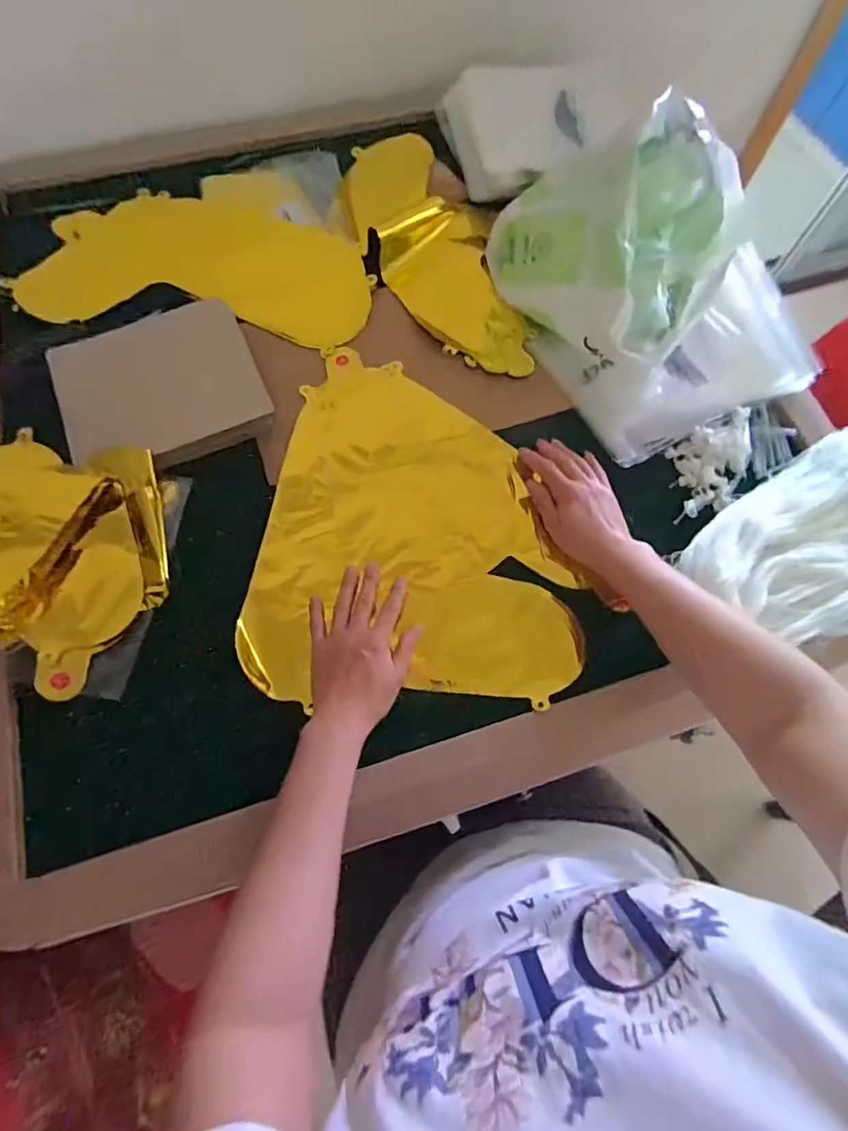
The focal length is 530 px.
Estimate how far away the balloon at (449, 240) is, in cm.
68.2
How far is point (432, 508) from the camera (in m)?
0.55
